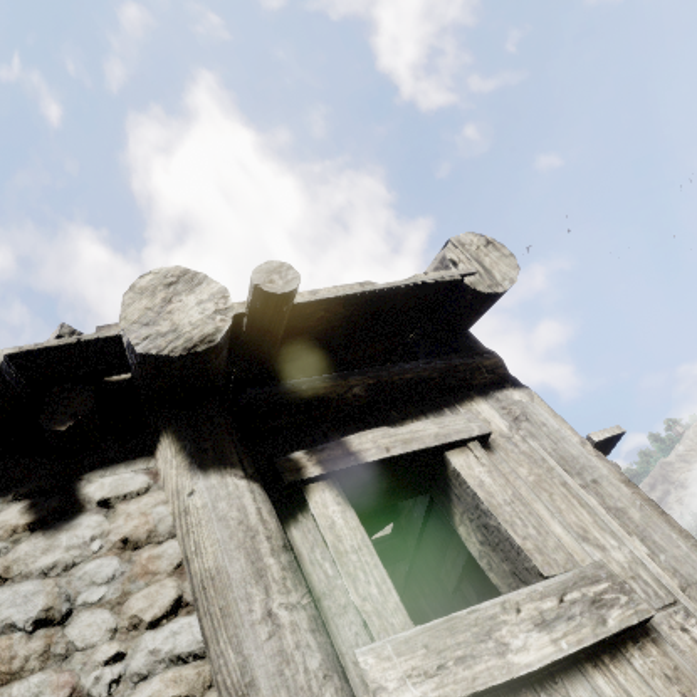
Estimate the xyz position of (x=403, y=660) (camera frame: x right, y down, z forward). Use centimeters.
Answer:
(23, 131, 211)

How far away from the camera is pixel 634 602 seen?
2.44 metres

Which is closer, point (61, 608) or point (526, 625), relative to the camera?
point (61, 608)

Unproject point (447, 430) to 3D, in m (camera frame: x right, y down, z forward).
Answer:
(0.61, 0.53, 3.34)

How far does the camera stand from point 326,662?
197cm

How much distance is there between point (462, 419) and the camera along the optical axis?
11.4 feet

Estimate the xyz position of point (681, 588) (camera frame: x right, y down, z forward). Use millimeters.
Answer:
(1660, 1212, 2643)

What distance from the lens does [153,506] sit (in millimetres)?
2617

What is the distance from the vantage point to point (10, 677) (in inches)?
74.0

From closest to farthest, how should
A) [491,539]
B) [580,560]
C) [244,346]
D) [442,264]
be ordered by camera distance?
1. [580,560]
2. [491,539]
3. [244,346]
4. [442,264]

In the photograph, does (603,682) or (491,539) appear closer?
(603,682)

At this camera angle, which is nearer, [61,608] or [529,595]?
[61,608]

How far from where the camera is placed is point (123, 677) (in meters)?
1.91

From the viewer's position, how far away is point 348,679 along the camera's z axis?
2085 mm

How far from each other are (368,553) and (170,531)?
39.0 inches

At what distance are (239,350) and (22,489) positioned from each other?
4.75ft

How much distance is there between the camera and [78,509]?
2564 millimetres

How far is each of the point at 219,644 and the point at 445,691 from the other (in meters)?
0.93

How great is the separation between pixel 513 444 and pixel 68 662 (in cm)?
269

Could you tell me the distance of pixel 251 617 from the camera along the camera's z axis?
2.02m

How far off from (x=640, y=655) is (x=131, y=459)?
106 inches

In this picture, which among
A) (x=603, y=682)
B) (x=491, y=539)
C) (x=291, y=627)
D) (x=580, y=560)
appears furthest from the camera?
(x=491, y=539)

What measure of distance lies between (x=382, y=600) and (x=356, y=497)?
0.86 m
